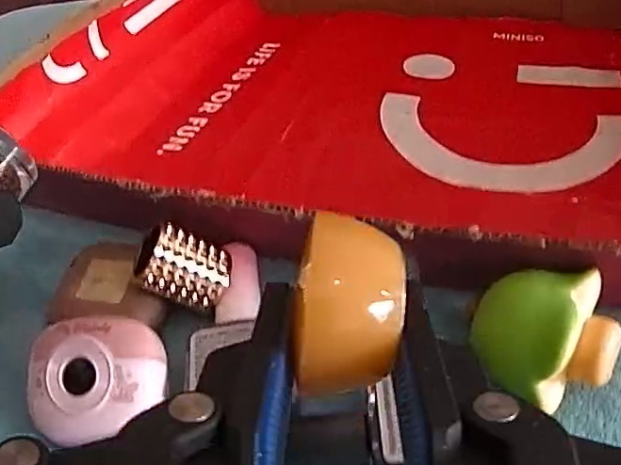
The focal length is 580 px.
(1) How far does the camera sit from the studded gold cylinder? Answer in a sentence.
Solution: It's roughly 19.5 centimetres from the lens.
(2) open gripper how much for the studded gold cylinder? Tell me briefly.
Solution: 3.4 centimetres
